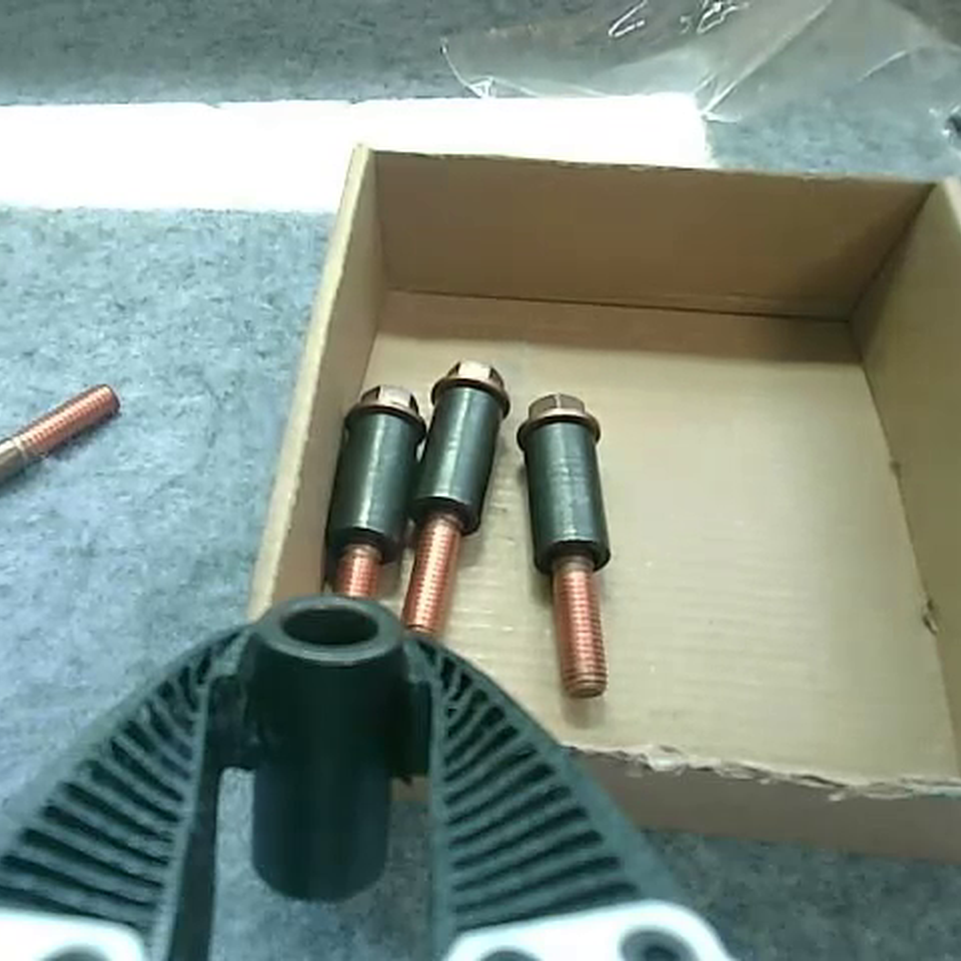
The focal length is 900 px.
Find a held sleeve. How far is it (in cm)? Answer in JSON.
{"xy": [321, 771], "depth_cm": 11.4}
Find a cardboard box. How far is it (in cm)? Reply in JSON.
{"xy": [633, 241], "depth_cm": 24.9}
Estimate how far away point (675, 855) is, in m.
0.181
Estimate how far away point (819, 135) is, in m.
0.318
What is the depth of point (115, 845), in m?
0.086
